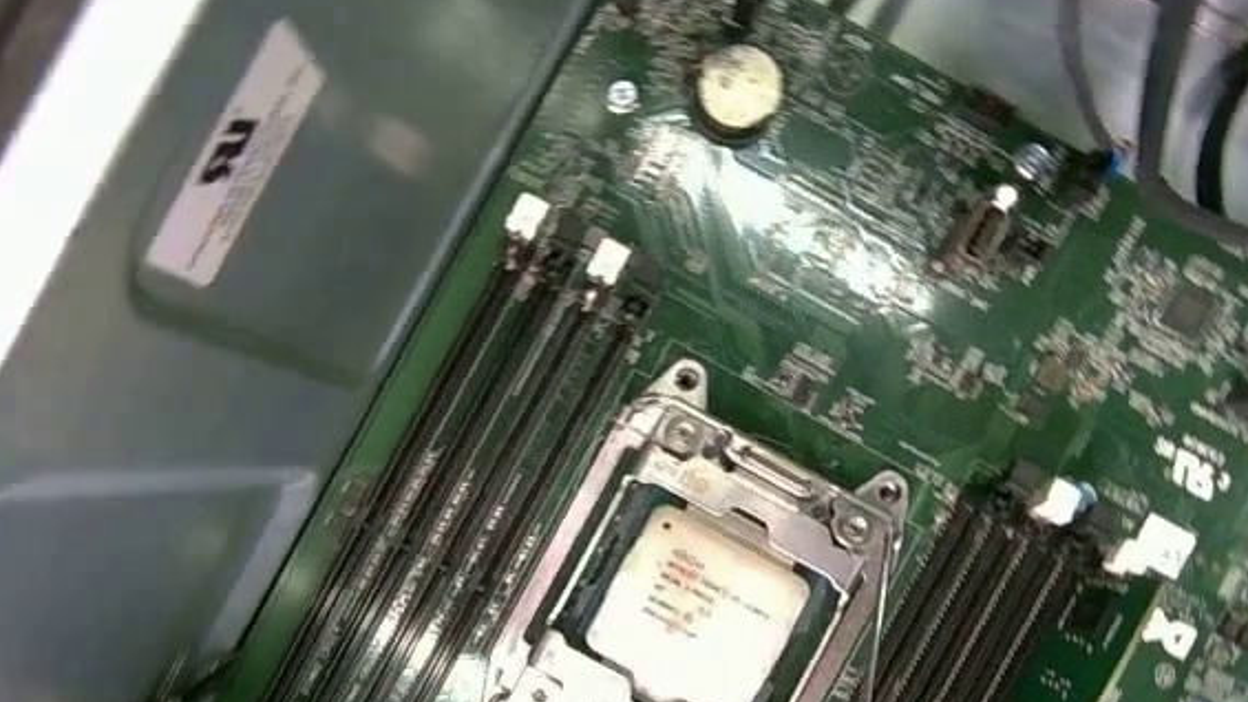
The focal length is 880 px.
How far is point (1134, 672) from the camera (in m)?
0.213
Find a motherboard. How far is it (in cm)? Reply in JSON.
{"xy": [813, 431], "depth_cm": 21.1}
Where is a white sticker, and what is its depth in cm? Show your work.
Position in the image: (244, 149)
Edge pixels: (174, 274), (301, 44)
Size in the image = sqrt((301 - 174)**2 + (274 - 44)**2) = 263 px
Physical size ~ 3.0 cm
Depth = focal length * physical size / size in the image = 880 * 3.0 / 263 = 10.0 cm
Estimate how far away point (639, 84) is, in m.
0.210
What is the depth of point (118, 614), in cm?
14.5
